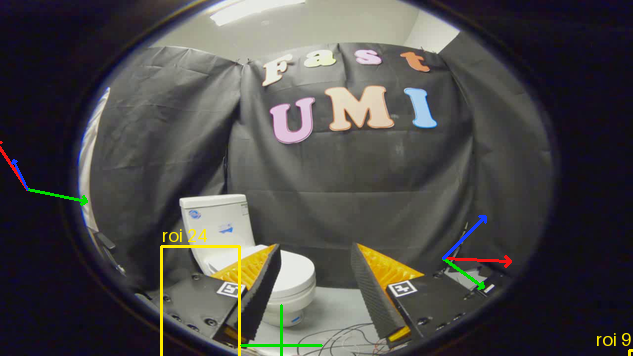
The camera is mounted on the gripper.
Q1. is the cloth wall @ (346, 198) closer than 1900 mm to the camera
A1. yes

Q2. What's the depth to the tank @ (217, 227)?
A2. About 614 mm.

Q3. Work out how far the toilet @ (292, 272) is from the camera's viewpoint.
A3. Close to 485 mm.

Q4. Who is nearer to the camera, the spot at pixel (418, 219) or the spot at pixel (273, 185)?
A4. The spot at pixel (418, 219) is nearer.

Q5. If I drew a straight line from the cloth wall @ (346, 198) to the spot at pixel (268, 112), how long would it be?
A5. I get 794 mm.

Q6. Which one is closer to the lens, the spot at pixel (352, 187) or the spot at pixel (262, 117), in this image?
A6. That's the spot at pixel (352, 187).

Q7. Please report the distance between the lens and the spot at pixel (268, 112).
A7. 941 mm from the camera.

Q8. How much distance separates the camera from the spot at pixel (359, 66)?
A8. It's about 745 mm away.

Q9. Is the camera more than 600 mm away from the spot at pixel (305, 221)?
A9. yes

